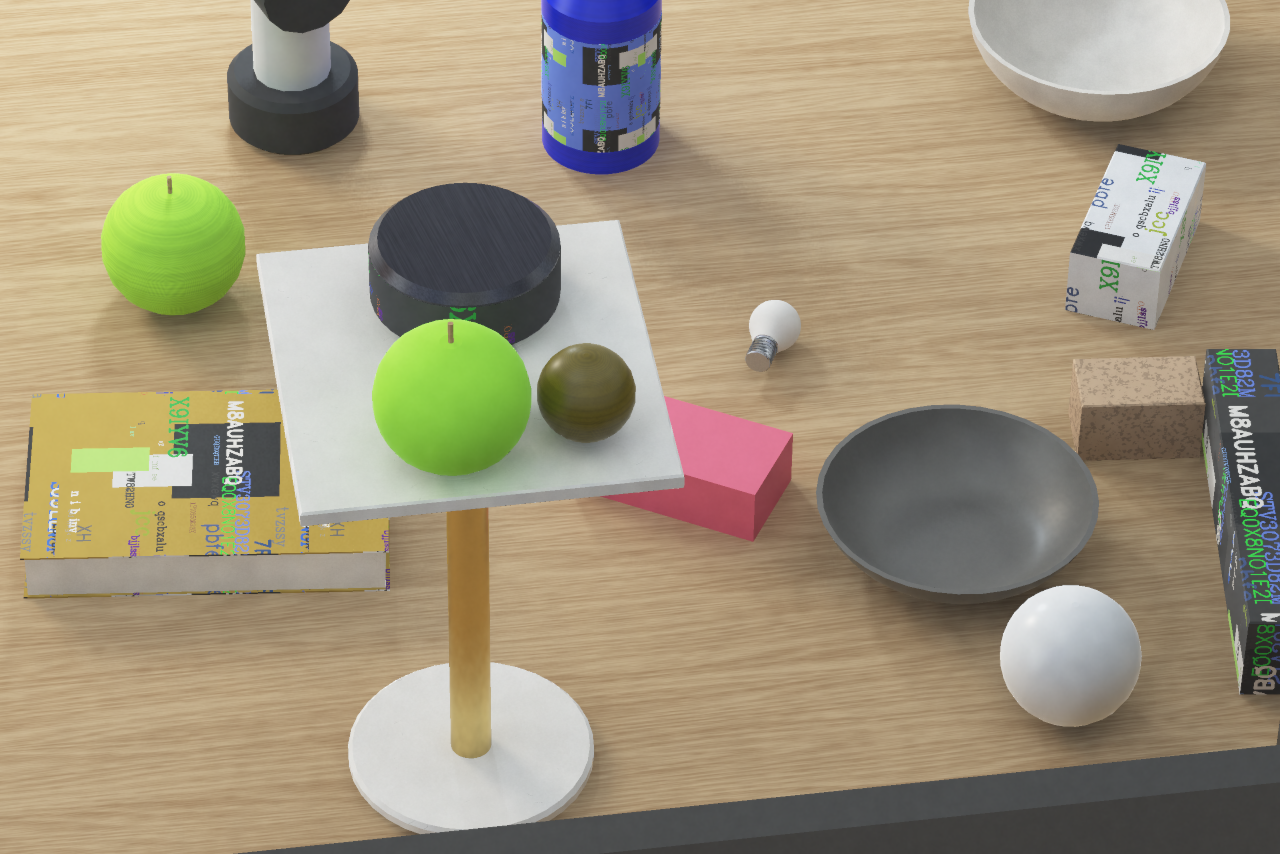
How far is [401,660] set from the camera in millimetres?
2426

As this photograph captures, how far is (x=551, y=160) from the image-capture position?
2718 millimetres

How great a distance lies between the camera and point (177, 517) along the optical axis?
2462 millimetres

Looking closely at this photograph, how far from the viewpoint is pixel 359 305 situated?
2244 mm

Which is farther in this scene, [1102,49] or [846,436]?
[1102,49]

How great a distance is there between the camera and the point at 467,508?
2.154 meters

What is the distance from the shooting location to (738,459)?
98.07 inches

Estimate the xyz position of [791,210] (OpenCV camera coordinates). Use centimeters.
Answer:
(8.1, -11.5, 268.8)

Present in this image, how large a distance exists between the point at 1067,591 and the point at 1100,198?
0.329 meters

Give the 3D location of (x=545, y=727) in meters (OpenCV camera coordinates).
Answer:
(-0.045, 0.142, 2.382)

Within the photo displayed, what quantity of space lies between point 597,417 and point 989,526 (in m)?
0.399

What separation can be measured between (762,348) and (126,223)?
33.1cm

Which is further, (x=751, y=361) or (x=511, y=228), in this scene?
(x=751, y=361)

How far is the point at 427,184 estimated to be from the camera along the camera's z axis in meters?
2.701

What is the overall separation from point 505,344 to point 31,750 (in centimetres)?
37.9

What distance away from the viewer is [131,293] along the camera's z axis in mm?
2589

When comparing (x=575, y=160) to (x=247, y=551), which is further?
(x=575, y=160)

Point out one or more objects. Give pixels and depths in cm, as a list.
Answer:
- book (178,502): 247.0 cm
